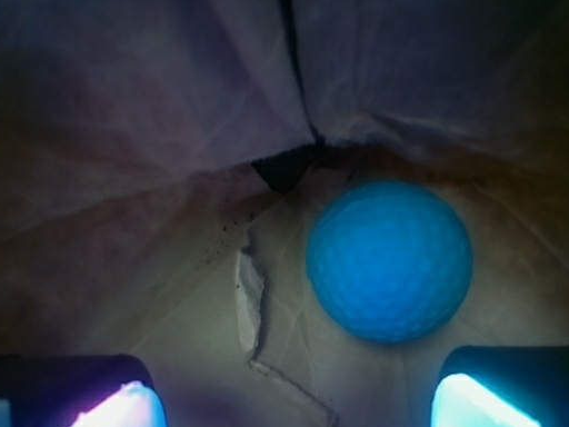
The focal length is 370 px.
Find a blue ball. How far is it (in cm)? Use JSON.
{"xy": [391, 260], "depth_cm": 7.8}
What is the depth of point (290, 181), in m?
0.119
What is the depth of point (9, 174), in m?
0.063
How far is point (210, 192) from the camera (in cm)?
11.9
